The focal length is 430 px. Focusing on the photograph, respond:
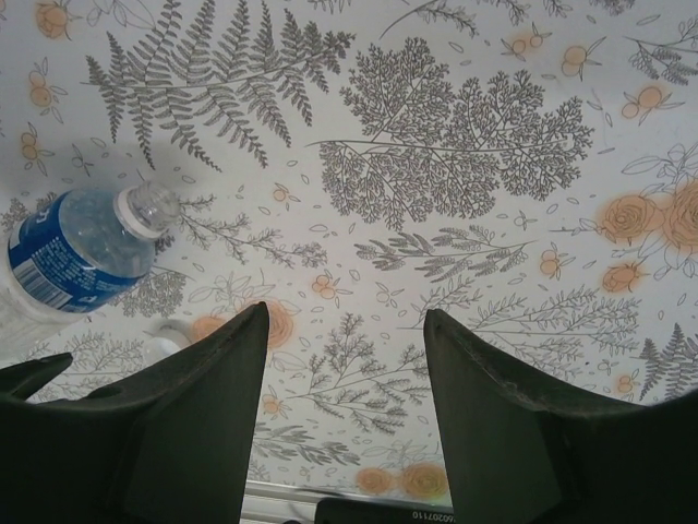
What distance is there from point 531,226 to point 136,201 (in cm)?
23.0

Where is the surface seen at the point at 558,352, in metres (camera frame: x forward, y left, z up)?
(0.290, -0.141, -0.062)

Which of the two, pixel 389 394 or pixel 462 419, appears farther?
pixel 389 394

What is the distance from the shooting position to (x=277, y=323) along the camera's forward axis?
30.0 centimetres

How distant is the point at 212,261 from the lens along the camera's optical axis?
0.29 metres

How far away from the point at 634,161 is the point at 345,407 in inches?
9.78

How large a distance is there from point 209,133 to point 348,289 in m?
0.13

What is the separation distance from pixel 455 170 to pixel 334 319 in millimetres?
126

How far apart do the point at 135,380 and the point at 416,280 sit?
8.47 inches

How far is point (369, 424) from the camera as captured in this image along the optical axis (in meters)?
0.32

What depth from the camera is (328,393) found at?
0.32 metres

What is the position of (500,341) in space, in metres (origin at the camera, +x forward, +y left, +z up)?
(0.290, -0.101, -0.055)

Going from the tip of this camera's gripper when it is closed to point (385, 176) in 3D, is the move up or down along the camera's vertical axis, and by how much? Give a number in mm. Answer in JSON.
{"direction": "up", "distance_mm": 70}

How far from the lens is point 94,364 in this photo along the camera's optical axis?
1.071ft

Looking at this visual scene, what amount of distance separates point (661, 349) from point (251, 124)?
0.30 meters

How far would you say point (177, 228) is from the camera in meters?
0.28

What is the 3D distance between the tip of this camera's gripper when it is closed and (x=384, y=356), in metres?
0.16

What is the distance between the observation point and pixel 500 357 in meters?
0.10

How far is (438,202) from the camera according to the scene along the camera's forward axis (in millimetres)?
262

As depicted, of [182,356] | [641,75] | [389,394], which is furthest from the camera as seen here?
[389,394]

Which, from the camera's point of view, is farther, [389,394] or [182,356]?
[389,394]

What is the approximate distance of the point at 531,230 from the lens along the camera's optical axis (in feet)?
0.86

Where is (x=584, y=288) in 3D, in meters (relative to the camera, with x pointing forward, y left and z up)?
(0.273, -0.149, -0.018)

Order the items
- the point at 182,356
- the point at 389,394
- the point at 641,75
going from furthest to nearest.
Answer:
the point at 389,394 > the point at 641,75 > the point at 182,356

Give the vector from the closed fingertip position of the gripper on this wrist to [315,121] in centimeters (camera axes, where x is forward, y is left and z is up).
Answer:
(10.2, 1.9, 10.0)

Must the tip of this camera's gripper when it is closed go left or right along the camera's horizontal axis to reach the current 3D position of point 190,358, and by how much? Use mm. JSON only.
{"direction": "left", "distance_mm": 34}

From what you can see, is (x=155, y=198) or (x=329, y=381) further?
(x=329, y=381)
